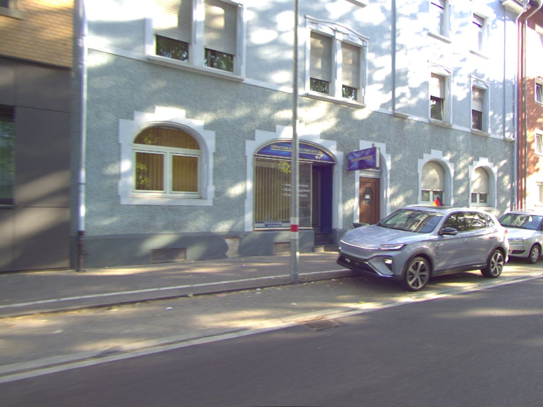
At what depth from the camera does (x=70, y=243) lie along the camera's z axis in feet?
25.1

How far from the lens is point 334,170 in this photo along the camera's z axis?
11.2 meters

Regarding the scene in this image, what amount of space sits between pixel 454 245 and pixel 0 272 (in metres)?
9.32

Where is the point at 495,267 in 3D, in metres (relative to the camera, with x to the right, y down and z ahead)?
(5.41, 1.48, 7.78)

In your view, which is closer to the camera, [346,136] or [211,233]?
[211,233]

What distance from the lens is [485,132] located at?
50.6 ft

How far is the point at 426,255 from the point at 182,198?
19.7 ft

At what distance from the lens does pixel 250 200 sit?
32.0 feet

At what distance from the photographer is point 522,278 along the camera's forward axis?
7.22 m

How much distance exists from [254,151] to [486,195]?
1263cm

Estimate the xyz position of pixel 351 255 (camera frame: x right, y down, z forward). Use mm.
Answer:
(1630, 1012, 6705)

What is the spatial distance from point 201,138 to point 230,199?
1.79 m

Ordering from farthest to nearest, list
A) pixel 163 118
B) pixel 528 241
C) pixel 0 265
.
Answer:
pixel 528 241 → pixel 163 118 → pixel 0 265

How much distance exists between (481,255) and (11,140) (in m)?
10.5

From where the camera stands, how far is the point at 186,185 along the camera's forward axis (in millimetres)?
9703

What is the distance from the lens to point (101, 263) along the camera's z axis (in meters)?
7.95

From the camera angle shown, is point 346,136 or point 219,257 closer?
point 219,257

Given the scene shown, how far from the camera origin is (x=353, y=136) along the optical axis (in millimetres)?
11558

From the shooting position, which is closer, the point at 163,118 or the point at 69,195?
the point at 69,195

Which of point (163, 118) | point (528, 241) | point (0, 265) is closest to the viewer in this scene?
point (0, 265)

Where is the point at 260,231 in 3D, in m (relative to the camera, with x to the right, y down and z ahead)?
(-0.33, 0.79, 9.78)

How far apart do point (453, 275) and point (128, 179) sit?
8057mm

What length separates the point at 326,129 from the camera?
11.0 m
